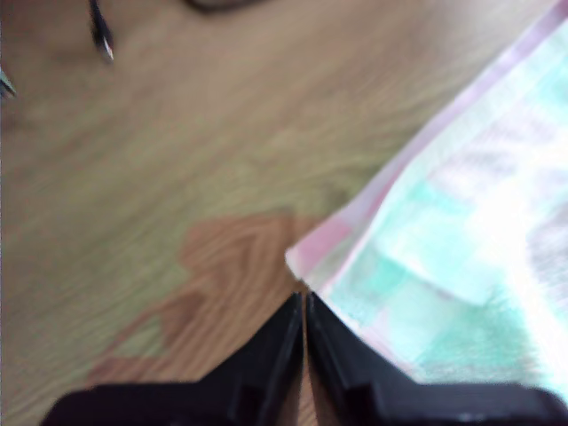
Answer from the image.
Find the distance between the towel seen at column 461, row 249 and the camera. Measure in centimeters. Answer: Roughly 19.1 centimeters
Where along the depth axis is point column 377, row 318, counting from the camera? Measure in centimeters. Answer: Roughly 18.4 centimeters
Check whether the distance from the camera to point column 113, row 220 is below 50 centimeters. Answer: Yes
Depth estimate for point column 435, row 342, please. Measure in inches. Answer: Roughly 7.0 inches
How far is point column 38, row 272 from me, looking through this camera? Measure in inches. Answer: Roughly 8.3 inches
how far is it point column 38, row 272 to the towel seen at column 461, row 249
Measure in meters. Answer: Roughly 0.214 meters
